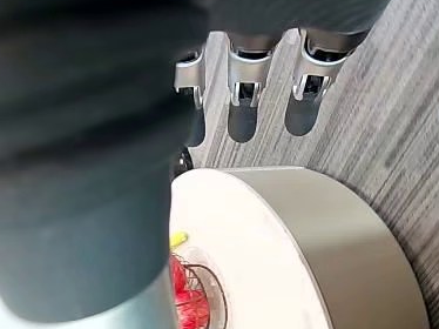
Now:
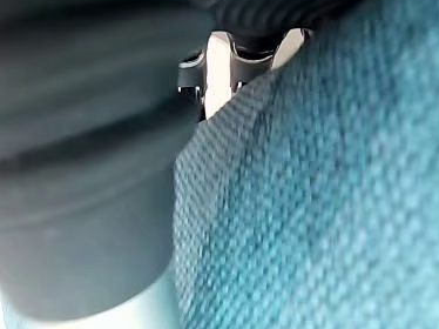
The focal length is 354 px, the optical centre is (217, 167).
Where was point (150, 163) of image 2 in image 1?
on the gripper
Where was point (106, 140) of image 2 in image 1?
on the gripper
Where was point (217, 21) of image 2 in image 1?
on the gripper
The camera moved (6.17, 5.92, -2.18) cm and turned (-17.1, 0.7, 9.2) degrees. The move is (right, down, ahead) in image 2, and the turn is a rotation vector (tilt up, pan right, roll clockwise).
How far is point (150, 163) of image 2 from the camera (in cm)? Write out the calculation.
Match in image 1: it moves with the camera, so can't triangulate
Estimated depth ≈ 5.1 cm
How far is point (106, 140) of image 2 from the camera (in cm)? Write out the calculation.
Match in image 1: it moves with the camera, so can't triangulate
Estimated depth ≈ 4.7 cm
